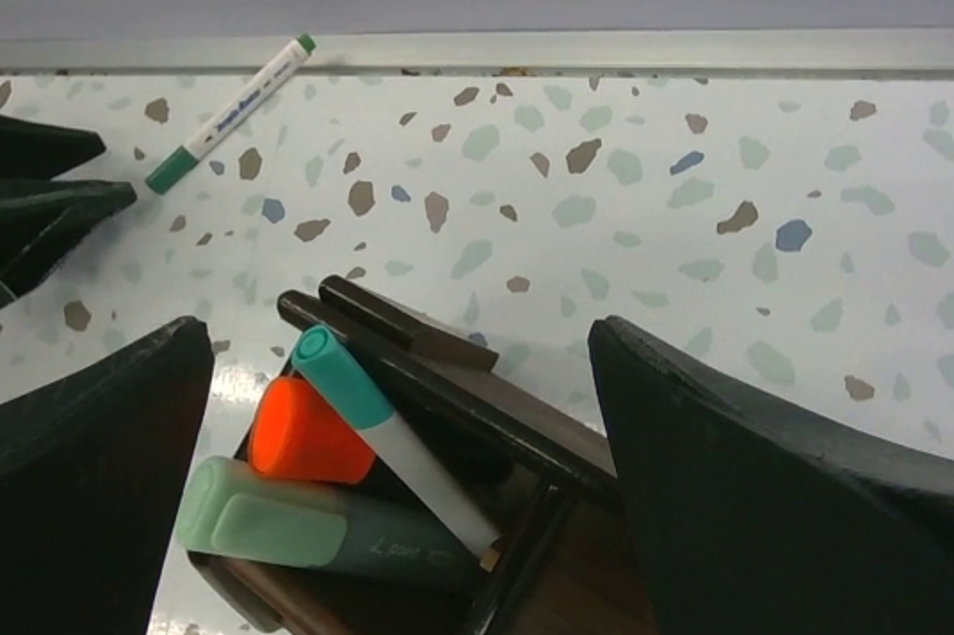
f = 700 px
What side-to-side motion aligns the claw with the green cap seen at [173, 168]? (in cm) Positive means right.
-12.8
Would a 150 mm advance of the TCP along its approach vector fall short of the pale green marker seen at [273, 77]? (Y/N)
Y
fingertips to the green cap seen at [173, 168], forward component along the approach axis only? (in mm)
204
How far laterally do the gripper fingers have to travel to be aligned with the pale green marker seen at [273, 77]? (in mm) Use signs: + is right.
-73
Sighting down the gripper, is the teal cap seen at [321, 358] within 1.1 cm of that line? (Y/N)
N
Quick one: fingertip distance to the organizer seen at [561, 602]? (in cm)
7.6
